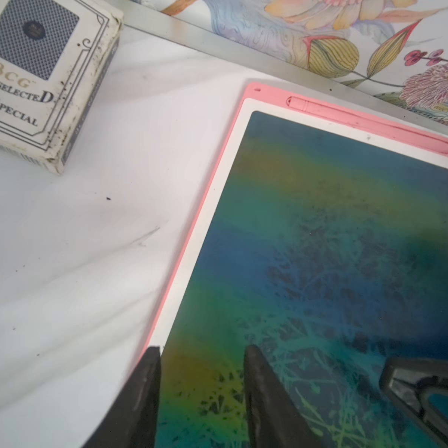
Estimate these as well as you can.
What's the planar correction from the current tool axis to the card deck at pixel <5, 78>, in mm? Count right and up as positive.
(-93, 90)
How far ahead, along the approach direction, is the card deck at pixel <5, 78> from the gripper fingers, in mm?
70
